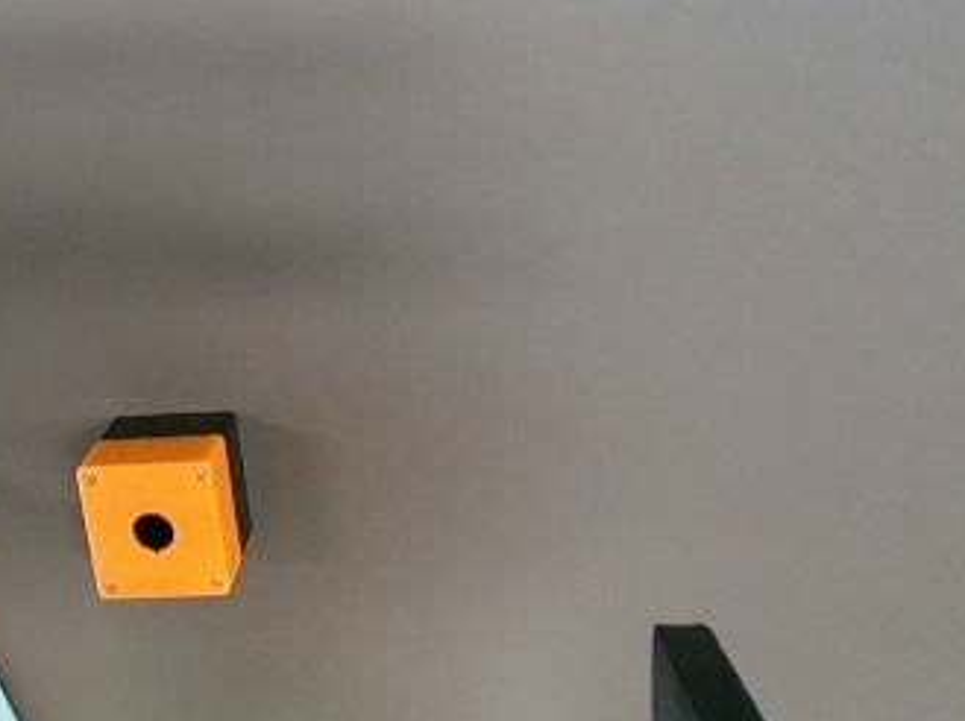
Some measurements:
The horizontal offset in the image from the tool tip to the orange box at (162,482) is 10 centimeters left.
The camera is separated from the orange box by 58 centimeters.
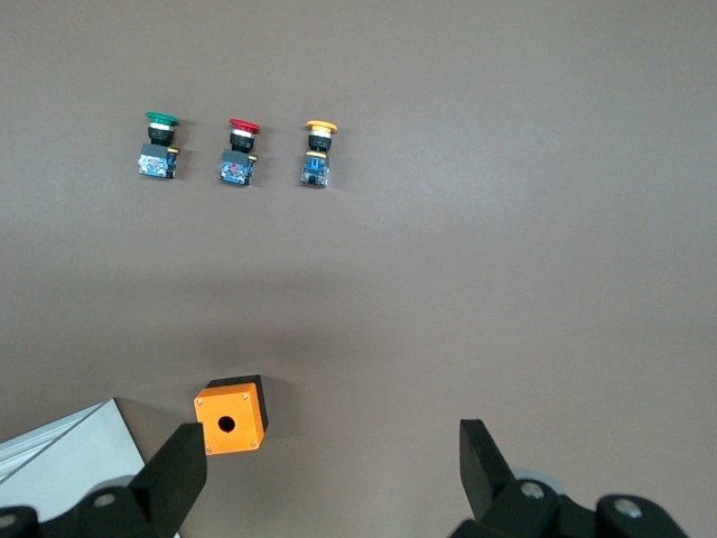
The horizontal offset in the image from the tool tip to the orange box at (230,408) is 15 centimeters left.
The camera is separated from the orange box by 54 centimeters.
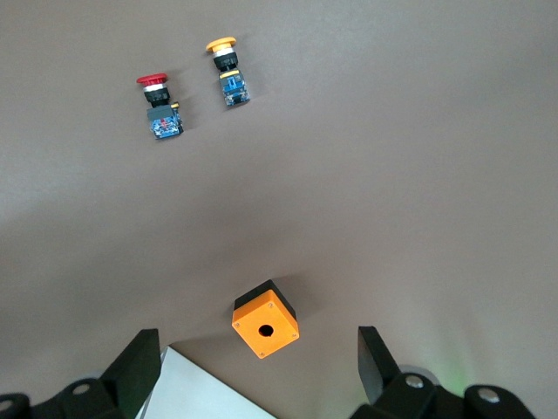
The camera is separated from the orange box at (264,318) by 49 centimeters.
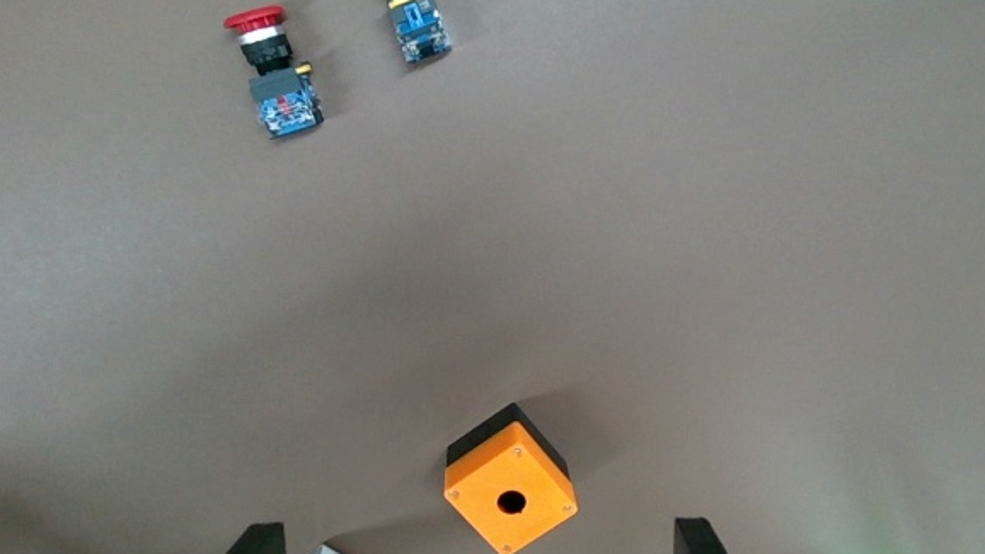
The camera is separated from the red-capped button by 41 centimeters.
